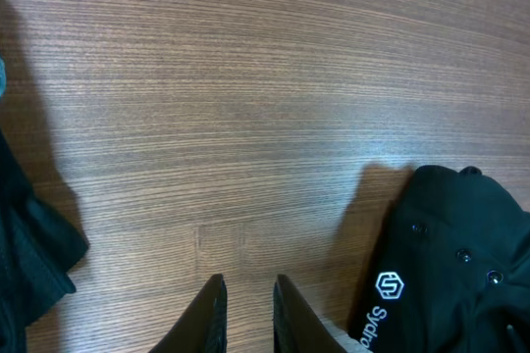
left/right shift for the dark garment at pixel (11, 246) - left: 130 mm
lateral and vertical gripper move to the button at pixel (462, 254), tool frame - right: 170 mm, then down: 96 mm
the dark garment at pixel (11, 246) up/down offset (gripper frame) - down: 36 mm
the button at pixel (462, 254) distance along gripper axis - 131 mm
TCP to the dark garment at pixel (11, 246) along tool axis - 65 mm
